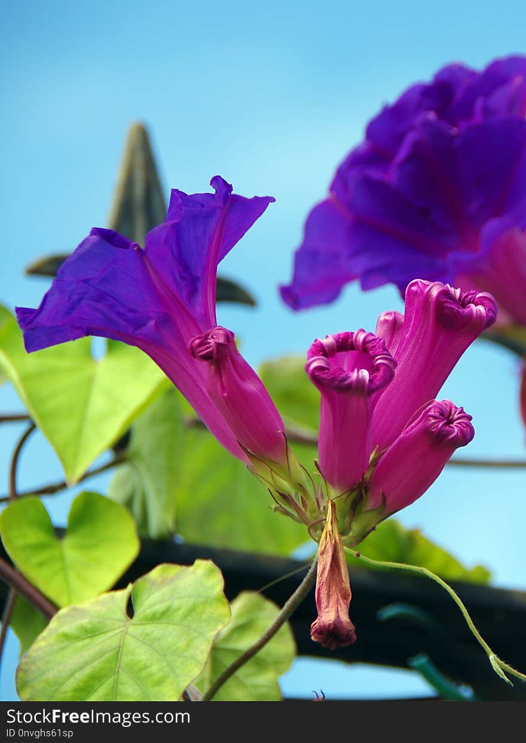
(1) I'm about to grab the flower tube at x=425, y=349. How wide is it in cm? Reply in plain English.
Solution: Somewhere near 2.1 centimeters.
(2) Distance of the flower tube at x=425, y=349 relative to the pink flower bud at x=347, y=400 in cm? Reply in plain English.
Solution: Around 2.7 centimeters.
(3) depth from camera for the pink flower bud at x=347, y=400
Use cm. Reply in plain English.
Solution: It's about 32.2 centimeters away.
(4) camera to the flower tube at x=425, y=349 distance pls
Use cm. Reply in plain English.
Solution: 33.6 centimeters from the camera.
